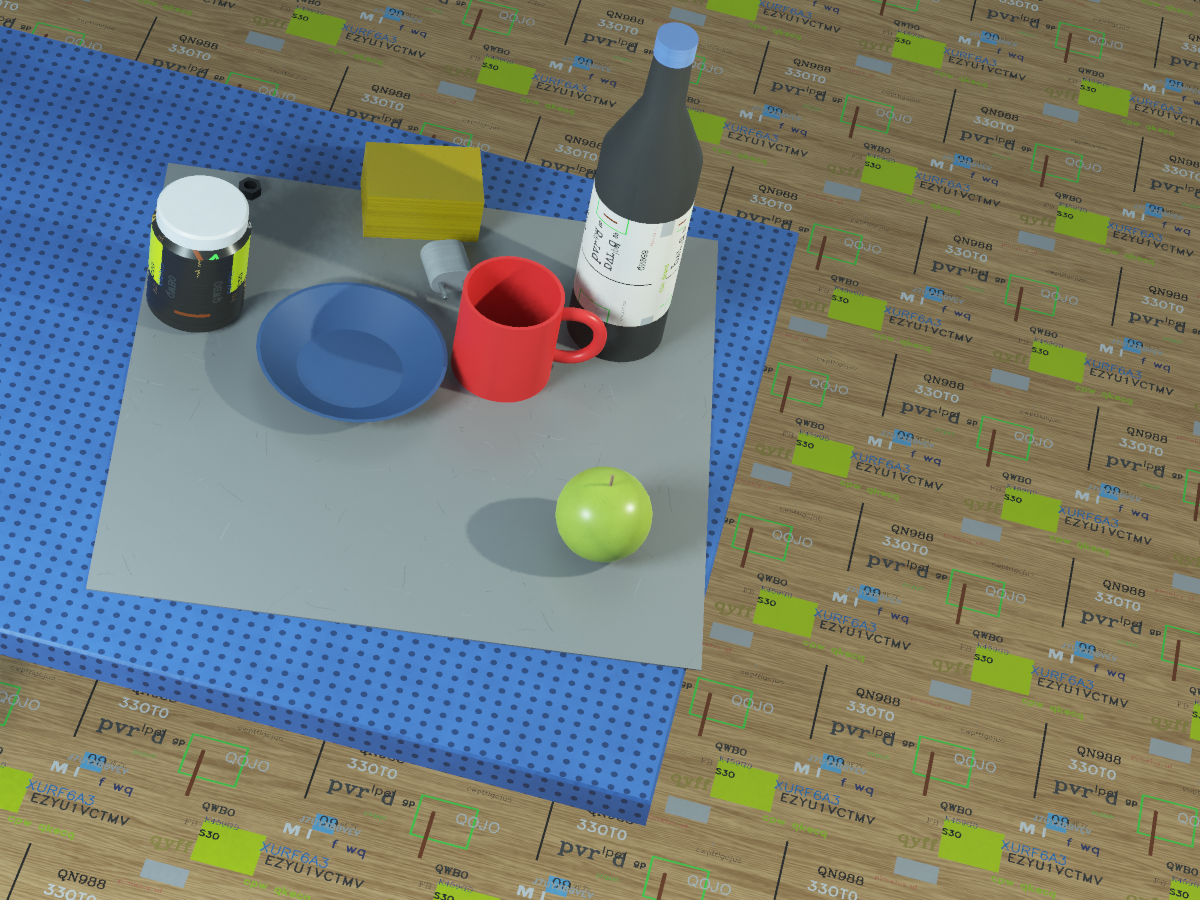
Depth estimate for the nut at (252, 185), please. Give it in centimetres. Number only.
279

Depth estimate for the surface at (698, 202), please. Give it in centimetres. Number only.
393

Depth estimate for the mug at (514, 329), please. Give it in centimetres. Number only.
262

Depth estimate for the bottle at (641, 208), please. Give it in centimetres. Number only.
260

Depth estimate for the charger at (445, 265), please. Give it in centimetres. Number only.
273

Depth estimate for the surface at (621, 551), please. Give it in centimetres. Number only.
255

